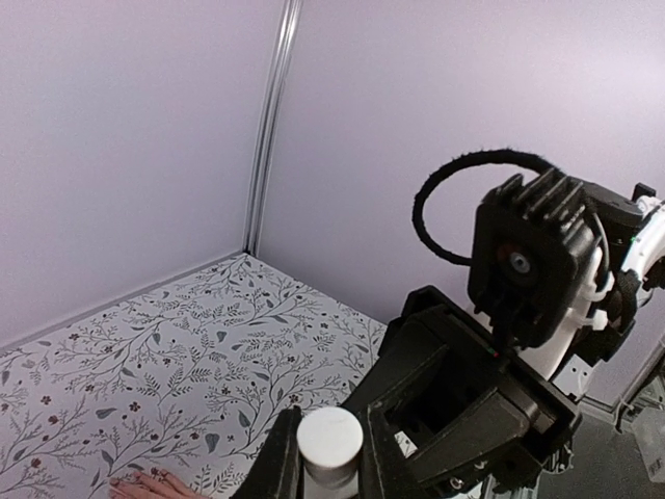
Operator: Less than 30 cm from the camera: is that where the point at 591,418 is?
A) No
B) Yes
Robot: A)
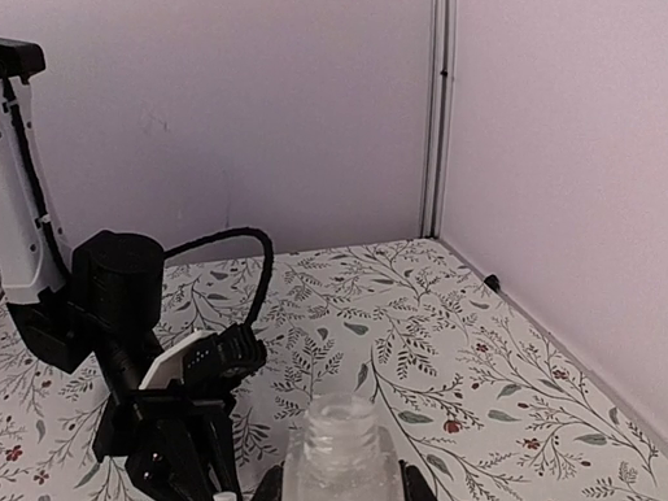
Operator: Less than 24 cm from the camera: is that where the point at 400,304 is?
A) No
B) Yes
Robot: A)
